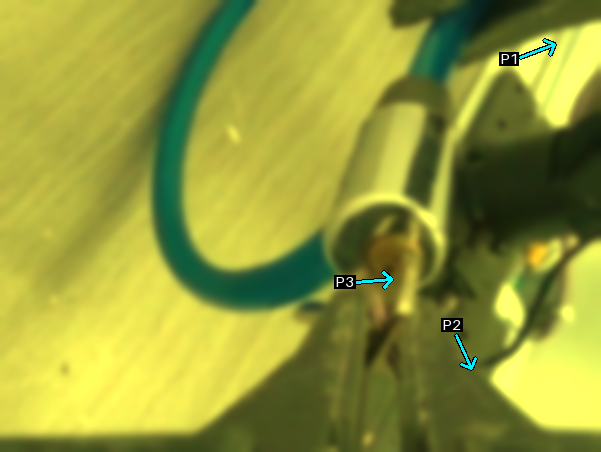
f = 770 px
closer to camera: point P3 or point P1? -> point P3
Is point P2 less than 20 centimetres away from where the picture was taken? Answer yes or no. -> Yes
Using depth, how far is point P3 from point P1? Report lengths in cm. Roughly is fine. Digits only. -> 49
